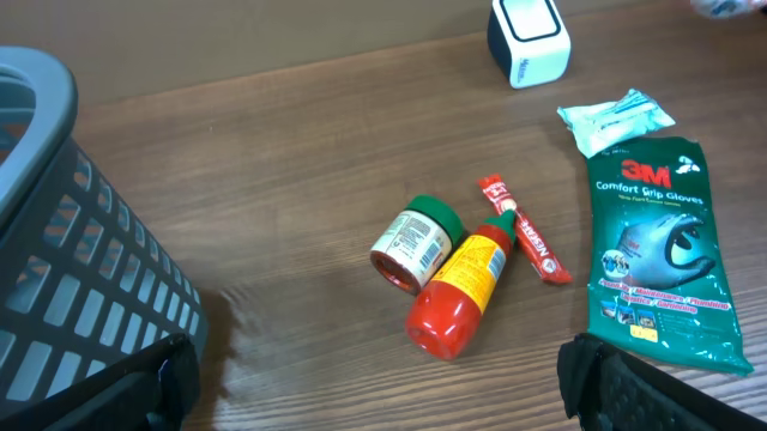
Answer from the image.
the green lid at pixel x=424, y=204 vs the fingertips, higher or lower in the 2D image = Higher.
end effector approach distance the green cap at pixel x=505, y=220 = 30.9 cm.
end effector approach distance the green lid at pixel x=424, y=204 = 29.2 cm.
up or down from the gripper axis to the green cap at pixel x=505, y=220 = Down.
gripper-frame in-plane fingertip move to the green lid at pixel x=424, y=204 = Right 4.1 cm, down 9.1 cm.
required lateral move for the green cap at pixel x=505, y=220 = Right.
